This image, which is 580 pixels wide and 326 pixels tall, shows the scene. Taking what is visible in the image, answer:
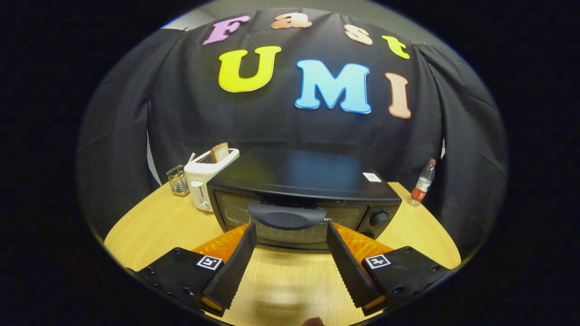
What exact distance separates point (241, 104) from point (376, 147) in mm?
732

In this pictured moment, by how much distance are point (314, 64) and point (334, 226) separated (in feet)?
2.492

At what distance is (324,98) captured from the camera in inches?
24.03

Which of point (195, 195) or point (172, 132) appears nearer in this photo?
point (195, 195)

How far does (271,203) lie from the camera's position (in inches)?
7.65

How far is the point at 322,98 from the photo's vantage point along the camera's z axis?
610mm

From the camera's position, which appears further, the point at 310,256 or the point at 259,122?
the point at 259,122

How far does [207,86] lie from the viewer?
23.12 inches

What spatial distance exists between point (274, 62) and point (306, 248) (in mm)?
845

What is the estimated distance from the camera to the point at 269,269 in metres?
0.209

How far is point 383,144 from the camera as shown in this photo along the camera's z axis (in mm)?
661

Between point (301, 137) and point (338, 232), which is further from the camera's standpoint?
point (301, 137)

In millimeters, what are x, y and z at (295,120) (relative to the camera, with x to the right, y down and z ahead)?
(5, -239, 656)

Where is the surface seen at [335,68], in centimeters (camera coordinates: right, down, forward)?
(20.4, -54.6, 54.2)

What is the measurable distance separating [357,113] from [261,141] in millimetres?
497

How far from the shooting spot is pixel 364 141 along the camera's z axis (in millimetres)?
668

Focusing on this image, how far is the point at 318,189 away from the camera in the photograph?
20.8 cm

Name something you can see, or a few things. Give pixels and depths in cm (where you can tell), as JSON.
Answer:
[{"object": "white pop-up toaster", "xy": [206, 174], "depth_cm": 27.9}, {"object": "wooden table", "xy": [149, 227]}, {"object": "black toaster oven", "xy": [298, 189], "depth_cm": 20.2}, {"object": "plastic water bottle", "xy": [422, 183]}, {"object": "small wire holder", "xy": [177, 180]}]
